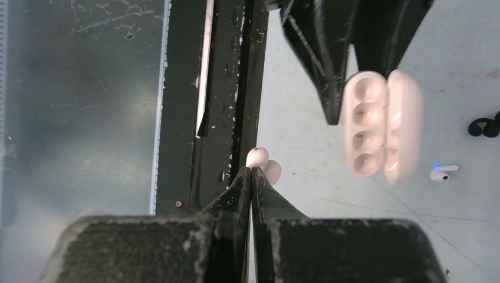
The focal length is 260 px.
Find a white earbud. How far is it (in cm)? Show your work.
Pixel: (257, 156)
Endpoints: (246, 159), (268, 155)
Size in the image = sqrt((268 - 246)**2 + (159 - 155)**2) = 22 px
Physical size ~ 1.3 cm
Depth = focal length * physical size / size in the image = 260 * 1.3 / 22 = 15.4 cm
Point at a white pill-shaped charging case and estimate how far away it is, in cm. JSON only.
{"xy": [382, 102], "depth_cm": 15.0}
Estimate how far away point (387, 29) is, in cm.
14.0
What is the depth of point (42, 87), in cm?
45.4
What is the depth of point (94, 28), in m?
0.419
